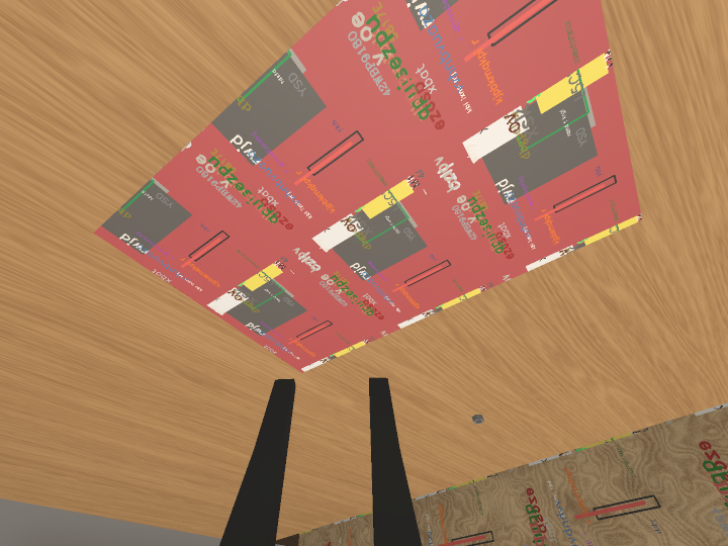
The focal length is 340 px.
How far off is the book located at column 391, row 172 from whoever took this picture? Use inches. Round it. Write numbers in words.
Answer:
Six inches
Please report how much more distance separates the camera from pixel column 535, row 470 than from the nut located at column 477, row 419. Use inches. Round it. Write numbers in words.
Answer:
Seven inches
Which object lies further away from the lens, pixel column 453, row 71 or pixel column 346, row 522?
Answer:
Pixel column 346, row 522
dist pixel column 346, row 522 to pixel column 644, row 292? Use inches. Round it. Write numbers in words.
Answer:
Twenty-eight inches
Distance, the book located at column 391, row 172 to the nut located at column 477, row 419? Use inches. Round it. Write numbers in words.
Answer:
Eleven inches
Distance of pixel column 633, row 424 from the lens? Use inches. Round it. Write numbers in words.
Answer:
Fourteen inches
